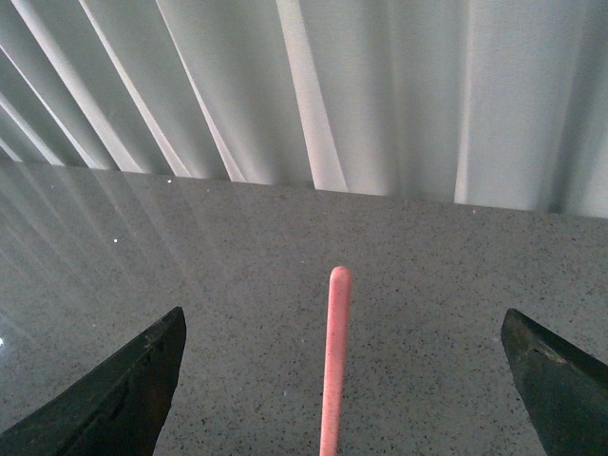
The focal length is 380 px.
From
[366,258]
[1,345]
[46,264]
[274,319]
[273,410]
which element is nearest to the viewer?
[273,410]

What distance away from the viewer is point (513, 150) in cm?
38.1

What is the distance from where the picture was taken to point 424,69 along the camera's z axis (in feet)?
1.384

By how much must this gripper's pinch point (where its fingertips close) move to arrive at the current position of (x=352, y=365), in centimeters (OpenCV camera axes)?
(3.4, 9.2, 22.7)

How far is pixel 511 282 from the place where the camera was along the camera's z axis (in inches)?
13.83

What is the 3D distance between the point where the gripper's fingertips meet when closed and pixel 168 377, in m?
0.043

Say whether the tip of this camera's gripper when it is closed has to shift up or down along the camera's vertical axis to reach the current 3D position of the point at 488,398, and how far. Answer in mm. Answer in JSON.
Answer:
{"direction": "down", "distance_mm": 102}

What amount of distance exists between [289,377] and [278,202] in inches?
10.66

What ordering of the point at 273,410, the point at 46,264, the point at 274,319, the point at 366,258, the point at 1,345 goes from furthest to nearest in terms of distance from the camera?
1. the point at 46,264
2. the point at 1,345
3. the point at 366,258
4. the point at 274,319
5. the point at 273,410

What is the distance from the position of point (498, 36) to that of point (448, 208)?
0.630ft

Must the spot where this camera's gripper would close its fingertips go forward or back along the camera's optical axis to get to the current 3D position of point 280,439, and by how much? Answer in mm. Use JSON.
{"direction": "forward", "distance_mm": 195}

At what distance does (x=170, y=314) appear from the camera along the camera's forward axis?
9.3 cm

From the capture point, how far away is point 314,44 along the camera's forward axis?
1.256 ft

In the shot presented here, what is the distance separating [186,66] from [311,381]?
399 mm

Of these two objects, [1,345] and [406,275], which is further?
[1,345]

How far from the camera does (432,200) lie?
46.6 cm

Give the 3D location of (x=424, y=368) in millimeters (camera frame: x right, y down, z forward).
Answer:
(98, 111, 310)

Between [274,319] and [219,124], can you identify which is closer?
[274,319]

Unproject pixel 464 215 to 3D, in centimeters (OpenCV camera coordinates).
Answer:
(18.3, -2.0, 43.4)

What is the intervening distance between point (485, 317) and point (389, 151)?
243mm

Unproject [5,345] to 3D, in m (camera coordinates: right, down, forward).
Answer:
(-0.364, 0.137, 0.455)

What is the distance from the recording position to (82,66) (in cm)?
59.3

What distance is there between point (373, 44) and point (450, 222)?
0.694ft

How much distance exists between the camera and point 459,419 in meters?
0.276

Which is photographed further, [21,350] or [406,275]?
[21,350]

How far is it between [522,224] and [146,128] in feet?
1.906

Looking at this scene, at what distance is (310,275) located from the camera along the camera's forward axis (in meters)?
0.420
